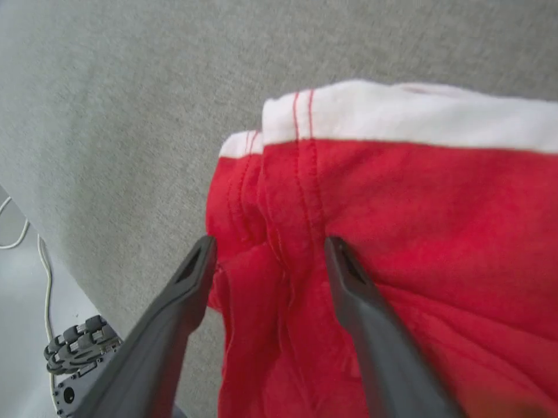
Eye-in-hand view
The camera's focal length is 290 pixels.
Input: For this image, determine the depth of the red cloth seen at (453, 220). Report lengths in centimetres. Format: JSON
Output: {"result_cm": 10}
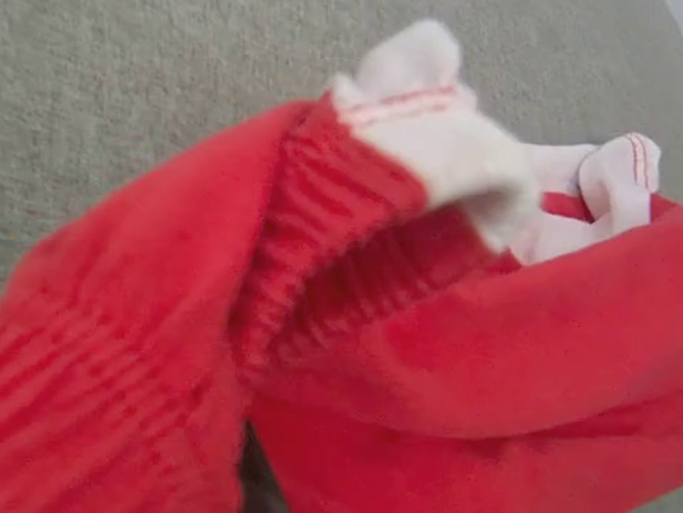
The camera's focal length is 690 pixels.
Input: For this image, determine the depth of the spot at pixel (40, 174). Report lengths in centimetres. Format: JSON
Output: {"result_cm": 12}
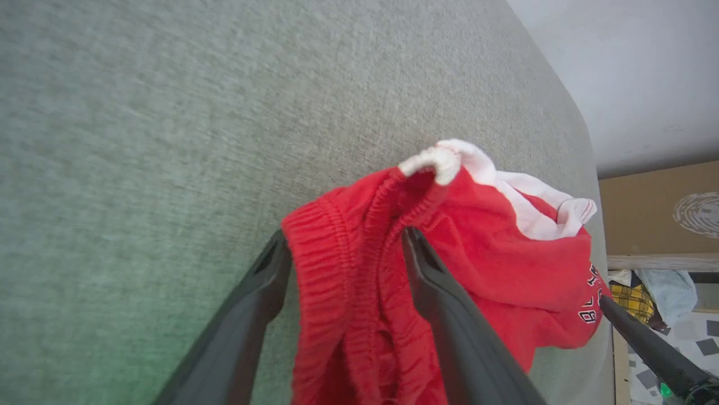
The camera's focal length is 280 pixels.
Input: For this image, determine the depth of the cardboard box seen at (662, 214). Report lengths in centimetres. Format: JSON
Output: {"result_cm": 75}
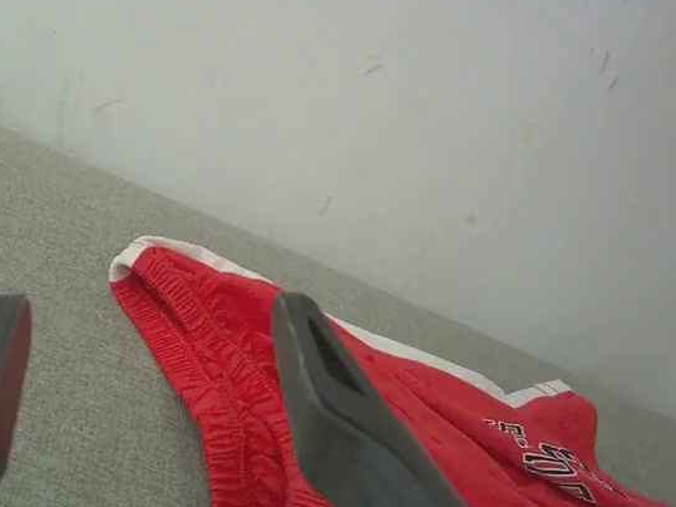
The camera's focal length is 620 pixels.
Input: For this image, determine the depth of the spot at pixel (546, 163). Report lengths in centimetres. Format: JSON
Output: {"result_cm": 59}
